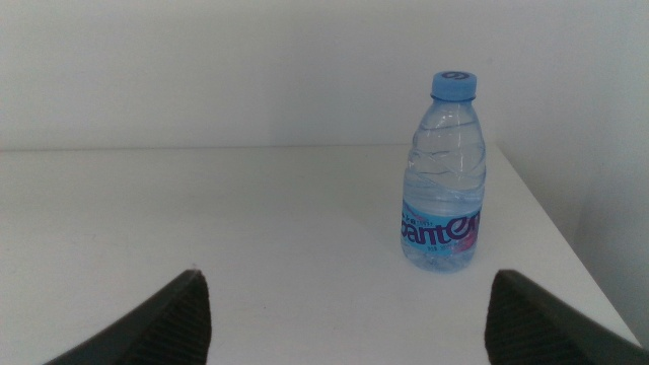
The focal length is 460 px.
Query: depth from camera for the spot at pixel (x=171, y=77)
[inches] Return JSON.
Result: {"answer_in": 24}
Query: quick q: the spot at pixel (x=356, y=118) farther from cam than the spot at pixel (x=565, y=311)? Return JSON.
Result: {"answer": true}
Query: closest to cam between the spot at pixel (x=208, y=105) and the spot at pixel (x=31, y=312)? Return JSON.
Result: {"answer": "spot at pixel (x=31, y=312)"}
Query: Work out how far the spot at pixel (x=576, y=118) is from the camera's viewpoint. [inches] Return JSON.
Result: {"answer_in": 24}
